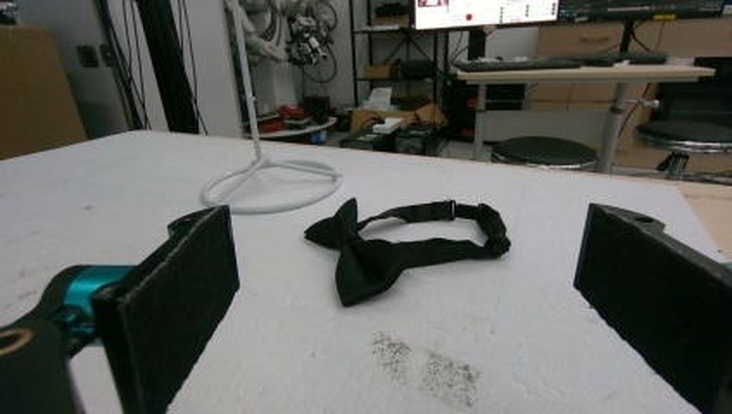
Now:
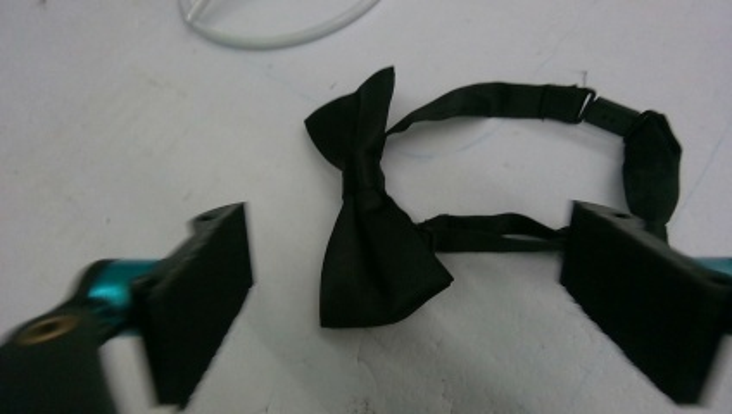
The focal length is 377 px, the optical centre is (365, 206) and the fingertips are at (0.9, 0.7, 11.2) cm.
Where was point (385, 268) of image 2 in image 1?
[376, 262]
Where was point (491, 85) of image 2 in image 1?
[406, 207]
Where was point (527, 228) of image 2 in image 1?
[446, 242]
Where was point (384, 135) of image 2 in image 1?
[356, 225]
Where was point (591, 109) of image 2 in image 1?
[456, 210]
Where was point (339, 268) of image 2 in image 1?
[347, 274]
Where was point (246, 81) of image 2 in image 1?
[258, 225]
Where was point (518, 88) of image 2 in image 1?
[419, 206]
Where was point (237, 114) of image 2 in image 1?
[255, 238]
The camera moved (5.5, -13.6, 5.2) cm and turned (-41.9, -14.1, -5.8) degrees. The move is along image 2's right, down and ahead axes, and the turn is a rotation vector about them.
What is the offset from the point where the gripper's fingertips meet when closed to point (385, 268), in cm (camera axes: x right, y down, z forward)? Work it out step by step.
Match in image 1: (376, 262)
Lens distortion: small
With the camera's turn undone = (376, 262) rotated by (41.9, 14.1, 5.8) degrees = (497, -41)
Parallax in y = -41 - 268 = -309 px
Pixels from centre = -41 - 206 = -247 px
Depth = (focal length * move down - pixels from centre * move ahead) / parallax = (377 * (-13.6) - (-247) * 5.2) / (-309) = (-5127.2 - (-1284.4)) / (-309) = -3842.8 / (-309) = 12.4 cm
Right of the camera = (x - centre x) * depth / focal length = (385 - 365) * 12.4 / 377 = 0.7 cm
Down from the camera = (y - centre y) * depth / focal length = (268 - 206) * 12.4 / 377 = 2.0 cm
From the fingertips = (right, down, depth) - fingertips = (0.7, 2.0, 12.4) - (0.9, 0.7, 11.2) = (-0.2, 1.3, 1.2) cm
Between the fingers? maybe
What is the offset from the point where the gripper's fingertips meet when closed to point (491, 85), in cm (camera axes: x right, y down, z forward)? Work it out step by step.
Match in image 1: (406, 207)
Lens distortion: small
With the camera's turn undone = (406, 207) rotated by (41.9, 14.1, 5.8) degrees = (561, -132)
Parallax in y = -132 - 85 = -217 px
Pixels from centre = -132 - 206 = -338 px
Depth = (focal length * move down - pixels from centre * move ahead) / parallax = (377 * (-13.6) - (-338) * 5.2) / (-217) = (-5127.2 - (-1757.6)) / (-217) = -3369.6 / (-217) = 15.5 cm
Right of the camera = (x - centre x) * depth / focal length = (491 - 365) * 15.5 / 377 = 5.2 cm
Down from the camera = (y - centre y) * depth / focal length = (85 - 206) * 15.5 / 377 = -5.0 cm
From the fingertips = (right, down, depth) - fingertips = (5.2, -5.0, 15.5) - (0.9, 0.7, 11.2) = (4.3, -5.7, 4.3) cm
Between the fingers? no
